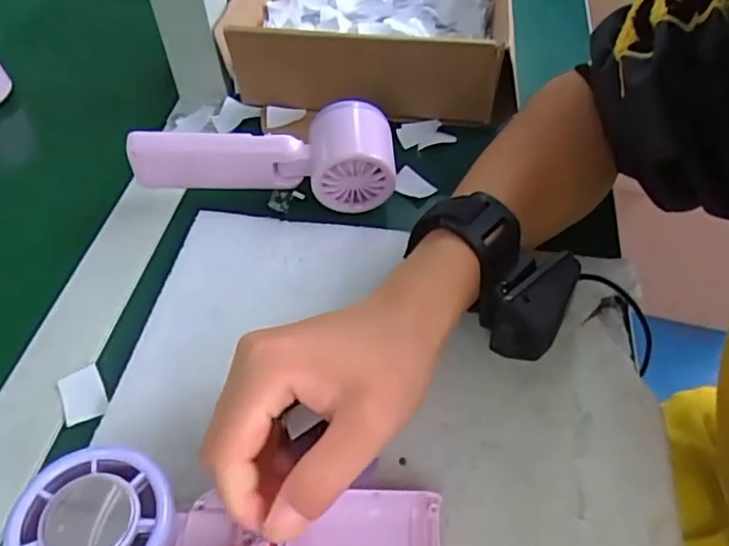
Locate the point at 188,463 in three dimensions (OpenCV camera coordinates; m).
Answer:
(-0.084, 0.091, 0.303)

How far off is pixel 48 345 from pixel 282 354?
17.2 cm

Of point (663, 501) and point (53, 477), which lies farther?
point (663, 501)

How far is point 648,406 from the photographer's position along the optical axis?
0.31 meters

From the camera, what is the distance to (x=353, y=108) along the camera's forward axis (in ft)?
1.29

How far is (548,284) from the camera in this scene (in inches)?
12.24

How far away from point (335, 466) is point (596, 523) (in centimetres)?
13.3

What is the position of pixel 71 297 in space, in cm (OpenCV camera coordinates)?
(-16.9, 1.4, 36.5)

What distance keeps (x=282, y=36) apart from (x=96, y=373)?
0.24 meters

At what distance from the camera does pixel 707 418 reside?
42.1 centimetres

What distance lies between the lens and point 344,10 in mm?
526

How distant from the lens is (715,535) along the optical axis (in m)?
0.37

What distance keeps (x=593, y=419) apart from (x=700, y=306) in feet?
1.77

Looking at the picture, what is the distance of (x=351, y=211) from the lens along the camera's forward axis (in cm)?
41.1

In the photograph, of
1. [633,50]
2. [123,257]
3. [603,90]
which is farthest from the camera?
[123,257]

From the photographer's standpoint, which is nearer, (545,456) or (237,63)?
(545,456)

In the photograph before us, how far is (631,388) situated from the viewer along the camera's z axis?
318mm

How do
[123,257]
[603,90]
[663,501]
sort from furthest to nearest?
[123,257]
[603,90]
[663,501]

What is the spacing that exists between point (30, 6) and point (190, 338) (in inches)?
17.60

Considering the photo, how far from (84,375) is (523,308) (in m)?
0.23

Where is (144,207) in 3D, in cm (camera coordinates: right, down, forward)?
(-14.5, -4.4, 41.3)

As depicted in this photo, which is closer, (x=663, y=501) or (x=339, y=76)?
(x=663, y=501)

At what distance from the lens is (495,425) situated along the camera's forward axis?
308 mm
